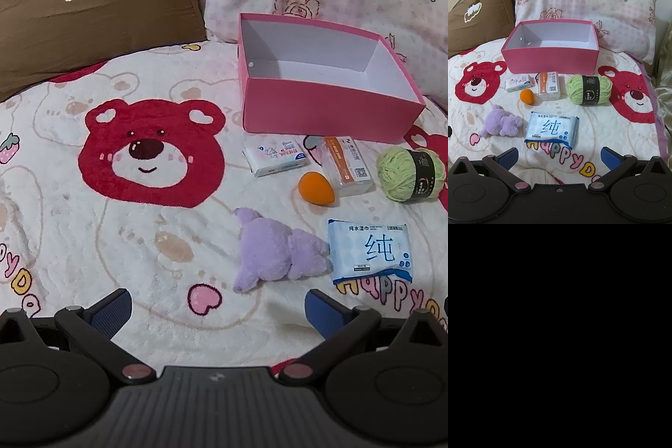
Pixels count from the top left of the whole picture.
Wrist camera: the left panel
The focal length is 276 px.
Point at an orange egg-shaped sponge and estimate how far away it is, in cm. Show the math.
Position in the image: (317, 187)
Edge pixels: (307, 172), (324, 206)
Span in pixels = sqrt((324 - 307)^2 + (206 - 172)^2) = 38 px
Physical span ≈ 4.9 cm
Distance from the camera = focal length * physical span / span in pixels = 276 * 4.9 / 38 = 35.6 cm
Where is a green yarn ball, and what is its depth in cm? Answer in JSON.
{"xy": [410, 173], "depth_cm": 31.0}
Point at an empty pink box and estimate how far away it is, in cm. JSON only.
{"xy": [330, 111], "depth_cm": 34.7}
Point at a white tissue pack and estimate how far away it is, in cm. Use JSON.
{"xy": [275, 157], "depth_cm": 37.2}
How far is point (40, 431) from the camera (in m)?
0.035
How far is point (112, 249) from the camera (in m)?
0.332
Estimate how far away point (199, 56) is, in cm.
47.7
